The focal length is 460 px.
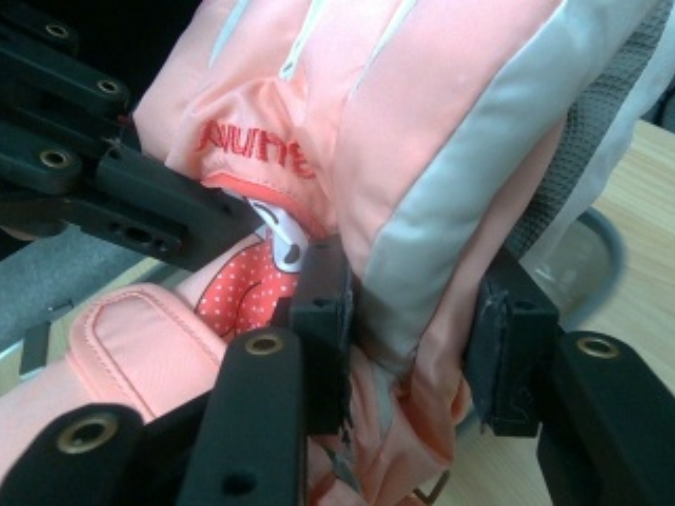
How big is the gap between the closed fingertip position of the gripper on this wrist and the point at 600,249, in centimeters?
17.5

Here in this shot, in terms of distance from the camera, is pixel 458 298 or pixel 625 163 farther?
pixel 625 163

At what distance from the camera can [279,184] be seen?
93mm

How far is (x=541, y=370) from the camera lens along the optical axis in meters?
0.074

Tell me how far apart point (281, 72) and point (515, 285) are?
0.062m

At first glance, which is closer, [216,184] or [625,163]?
[216,184]

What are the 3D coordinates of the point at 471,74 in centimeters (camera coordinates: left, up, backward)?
(-1.9, 2.5, -6.3)

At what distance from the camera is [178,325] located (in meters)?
0.087

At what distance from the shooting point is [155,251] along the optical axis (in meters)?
0.110

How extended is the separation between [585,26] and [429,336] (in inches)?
2.19

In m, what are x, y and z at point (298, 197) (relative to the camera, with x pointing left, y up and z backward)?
(0.008, 0.011, -0.094)

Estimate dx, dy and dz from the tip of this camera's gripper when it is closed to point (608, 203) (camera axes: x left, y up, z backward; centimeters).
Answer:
(-19.2, 4.6, -22.5)

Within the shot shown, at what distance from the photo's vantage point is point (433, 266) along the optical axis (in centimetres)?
7.7

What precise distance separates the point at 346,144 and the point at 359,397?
46 mm

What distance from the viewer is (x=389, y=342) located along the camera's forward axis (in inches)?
3.46

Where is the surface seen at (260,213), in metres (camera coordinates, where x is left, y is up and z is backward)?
(0.016, 0.008, -0.095)

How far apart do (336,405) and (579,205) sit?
0.070 meters

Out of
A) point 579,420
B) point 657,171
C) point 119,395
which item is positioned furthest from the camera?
point 657,171

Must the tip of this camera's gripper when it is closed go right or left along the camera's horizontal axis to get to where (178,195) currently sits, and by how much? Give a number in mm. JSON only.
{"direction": "left", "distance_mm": 48}

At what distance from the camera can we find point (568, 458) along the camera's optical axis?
0.214 ft

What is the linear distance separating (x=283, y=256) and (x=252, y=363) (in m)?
0.033

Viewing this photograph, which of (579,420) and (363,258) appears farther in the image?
(363,258)

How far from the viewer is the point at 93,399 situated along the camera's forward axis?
0.258 ft

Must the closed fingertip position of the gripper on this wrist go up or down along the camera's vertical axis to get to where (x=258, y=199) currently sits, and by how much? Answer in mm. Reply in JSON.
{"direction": "up", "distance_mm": 19}

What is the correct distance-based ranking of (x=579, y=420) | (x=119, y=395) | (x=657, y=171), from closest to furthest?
1. (x=579, y=420)
2. (x=119, y=395)
3. (x=657, y=171)

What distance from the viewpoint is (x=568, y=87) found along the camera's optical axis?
2.51 inches
